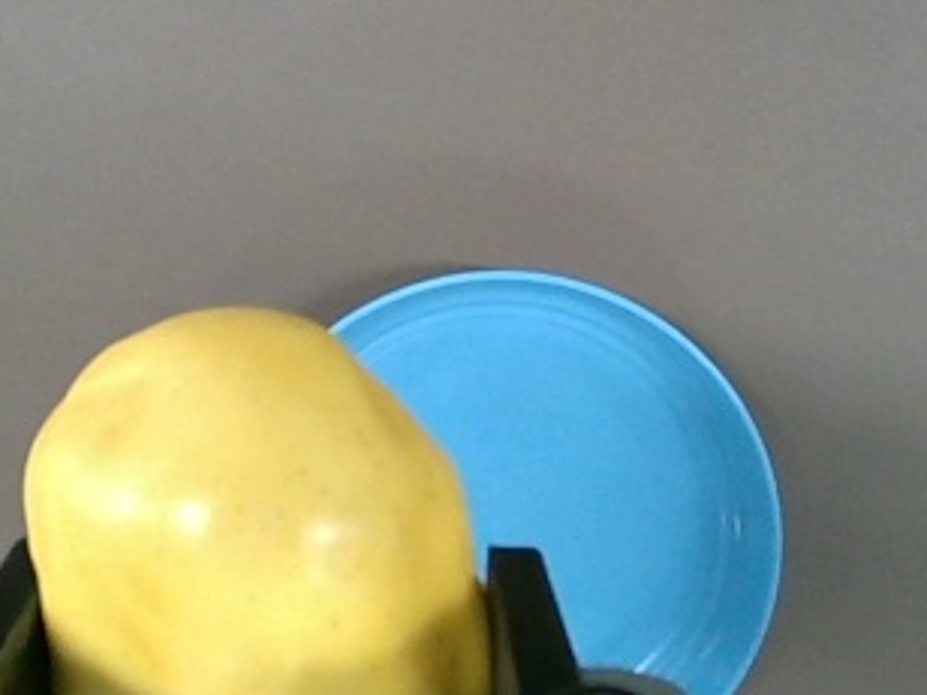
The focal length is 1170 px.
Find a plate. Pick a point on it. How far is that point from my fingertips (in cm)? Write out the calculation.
Where the fingertips would meet: pixel (286, 603), depth ≈ 16.4 cm
Plate: pixel (606, 446), depth ≈ 42.7 cm
Ahead = object depth − fingertip depth = 42.7 − 16.4 = 26.3 cm
Right of the fingertips ≈ 10.0 cm
Down from the fingertips ≈ 3.9 cm
Straight-line distance = √(ahead² + right² + down²) = √(26.3² + 10.0² + 3.9²) = 28.4 cm
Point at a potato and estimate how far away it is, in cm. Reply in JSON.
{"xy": [251, 543], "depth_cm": 12.3}
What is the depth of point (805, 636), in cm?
43.5
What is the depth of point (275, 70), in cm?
42.8
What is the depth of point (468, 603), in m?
0.136
